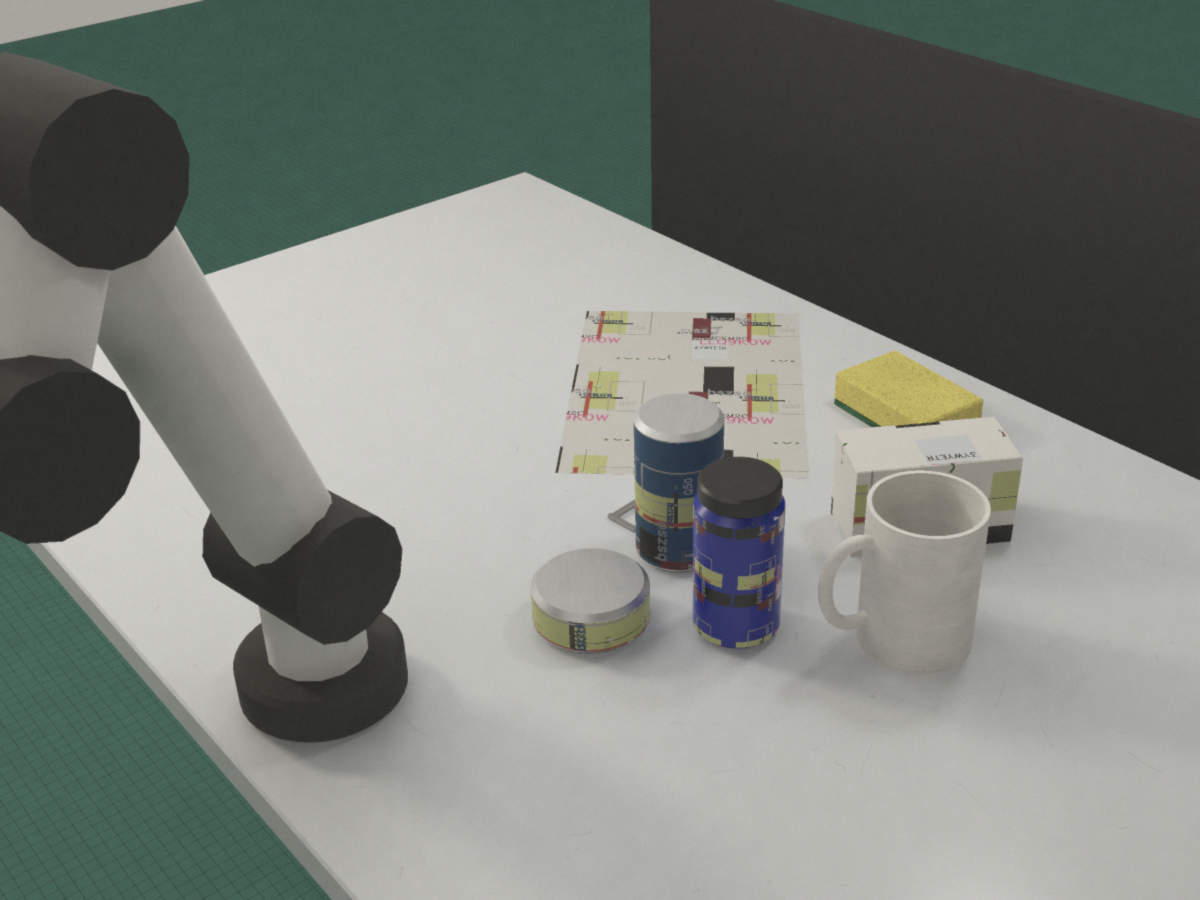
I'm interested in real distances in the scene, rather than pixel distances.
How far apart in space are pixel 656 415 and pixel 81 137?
1.624 ft

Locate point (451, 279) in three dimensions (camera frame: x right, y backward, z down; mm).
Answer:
(-156, -1561, -179)

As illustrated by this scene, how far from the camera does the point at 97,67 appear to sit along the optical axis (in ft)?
15.738

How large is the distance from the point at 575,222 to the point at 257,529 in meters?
0.862

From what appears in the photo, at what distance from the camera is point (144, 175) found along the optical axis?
2.363 ft

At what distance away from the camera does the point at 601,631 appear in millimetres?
1029

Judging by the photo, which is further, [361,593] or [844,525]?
[844,525]

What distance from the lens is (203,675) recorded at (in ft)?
3.395

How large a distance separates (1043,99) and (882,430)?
0.496m

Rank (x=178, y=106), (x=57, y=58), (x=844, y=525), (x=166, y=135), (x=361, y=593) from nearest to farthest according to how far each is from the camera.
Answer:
(x=166, y=135) < (x=361, y=593) < (x=844, y=525) < (x=178, y=106) < (x=57, y=58)

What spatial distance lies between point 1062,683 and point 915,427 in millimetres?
232

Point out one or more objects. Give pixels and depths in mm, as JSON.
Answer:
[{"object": "jar", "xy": [738, 551], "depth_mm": 991}, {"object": "mug", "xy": [915, 571], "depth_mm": 972}]

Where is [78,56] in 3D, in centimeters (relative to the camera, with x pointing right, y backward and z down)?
(-171.6, -490.3, -129.5)

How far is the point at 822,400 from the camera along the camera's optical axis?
1330 mm

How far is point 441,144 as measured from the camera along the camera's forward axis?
4.124m

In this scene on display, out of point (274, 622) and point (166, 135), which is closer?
point (166, 135)

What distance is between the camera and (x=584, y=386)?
1.362 m

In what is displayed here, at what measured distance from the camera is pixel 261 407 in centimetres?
85.0
